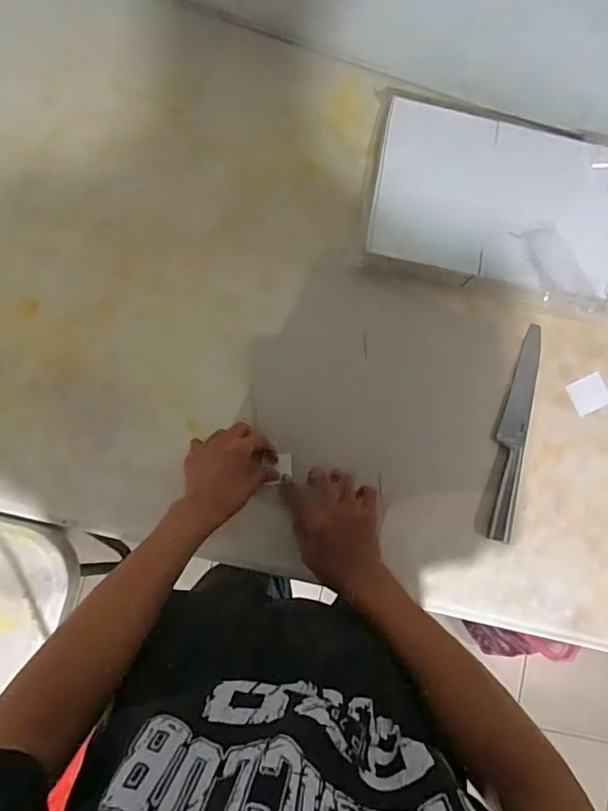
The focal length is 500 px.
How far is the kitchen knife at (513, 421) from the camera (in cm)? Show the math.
Edge pixels: (530, 326), (493, 541)
Real span across the view ≈ 30.8 cm
Span in pixels = √((530 − 493)² + (541 − 326)²) = 218 px
Depth = focal length × real span / span in pixels = 500 × 30.8 / 218 = 70.6 cm
